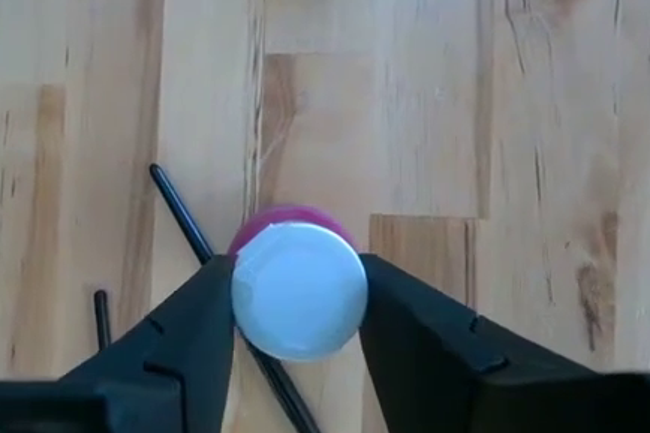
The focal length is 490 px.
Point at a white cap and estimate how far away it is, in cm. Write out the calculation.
Position in the image: (300, 285)
Opposite edges: (300, 222), (300, 360)
Apparent size = 360 - 222 = 138 px
Real size: about 2.7 cm
Depth = focal length * real size / apparent size = 490 * 2.7 / 138 = 9.6 cm
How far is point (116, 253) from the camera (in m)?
0.21
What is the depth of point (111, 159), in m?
0.21
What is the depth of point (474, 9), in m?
0.18
